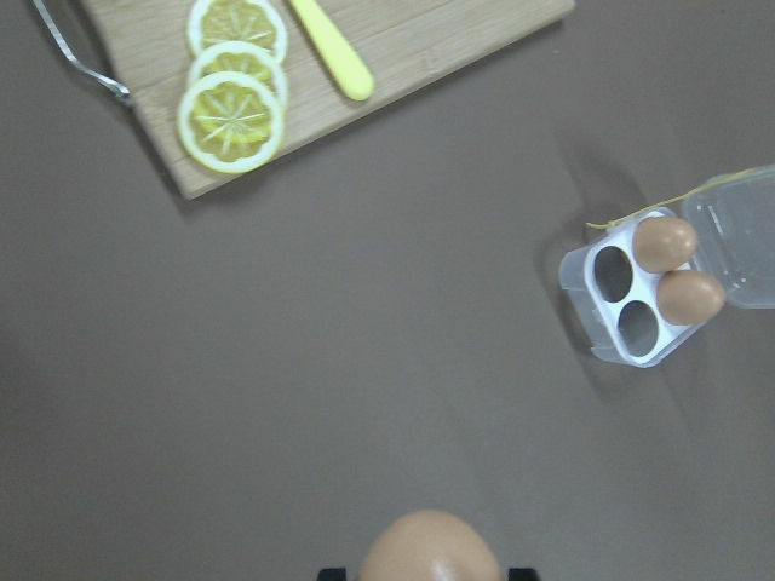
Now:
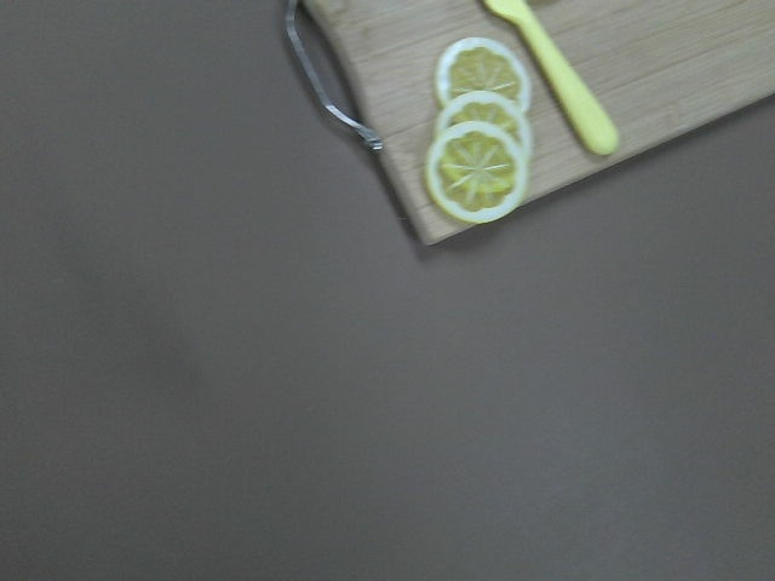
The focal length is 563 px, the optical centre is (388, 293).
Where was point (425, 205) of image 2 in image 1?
[181, 158]
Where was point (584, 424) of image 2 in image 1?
[366, 352]
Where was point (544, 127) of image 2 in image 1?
[302, 75]
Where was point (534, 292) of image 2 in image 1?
[310, 235]
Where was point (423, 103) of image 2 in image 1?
[176, 55]
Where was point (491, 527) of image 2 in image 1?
[284, 456]
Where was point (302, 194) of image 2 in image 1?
[54, 153]
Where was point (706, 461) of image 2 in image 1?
[479, 373]
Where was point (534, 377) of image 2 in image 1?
[316, 314]
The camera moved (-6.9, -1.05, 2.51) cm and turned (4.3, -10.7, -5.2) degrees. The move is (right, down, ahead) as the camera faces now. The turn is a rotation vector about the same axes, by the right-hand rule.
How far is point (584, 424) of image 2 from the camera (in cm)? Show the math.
Match in image 1: (366, 352)
Lens distortion: small
With the camera's turn undone = (366, 352) rotated by (-4.3, 10.7, 5.2) degrees = (465, 399)
Shift in x = 465 - 584 = -119 px
Pixels from centre = 465 - 388 = 77 px
Depth = (focal length * move right - pixels from centre * move ahead) / shift = (563 * (-6.9) - 77 * 2.51) / (-119) = (-3884.7 - 193.27) / (-119) = -4077.97 / (-119) = 34.3 cm
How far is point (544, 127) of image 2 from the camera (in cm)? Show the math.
Match in image 1: (302, 75)
Lens distortion: small
With the camera's turn undone = (302, 75) rotated by (-4.3, 10.7, 5.2) degrees = (426, 122)
Shift in x = 426 - 544 = -118 px
Pixels from centre = 426 - 388 = 38 px
Depth = (focal length * move right - pixels from centre * move ahead) / shift = (563 * (-6.9) - 38 * 2.51) / (-118) = (-3884.7 - 95.38) / (-118) = -3980.08 / (-118) = 33.7 cm
